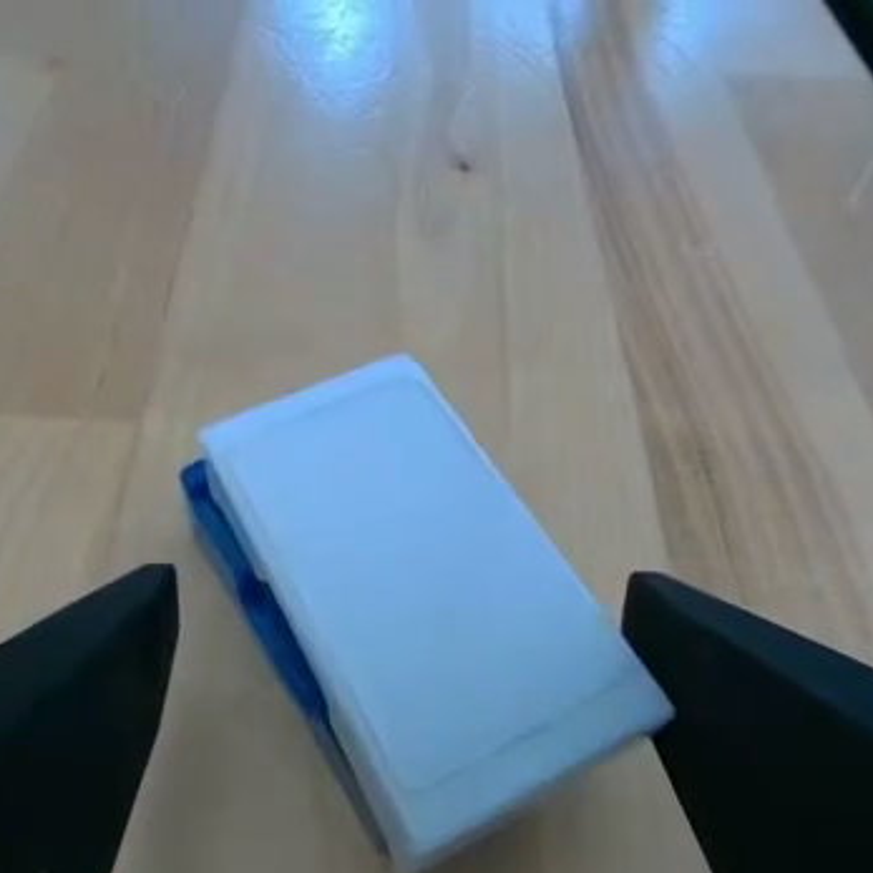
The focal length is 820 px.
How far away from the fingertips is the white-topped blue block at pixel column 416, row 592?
1.0 centimetres
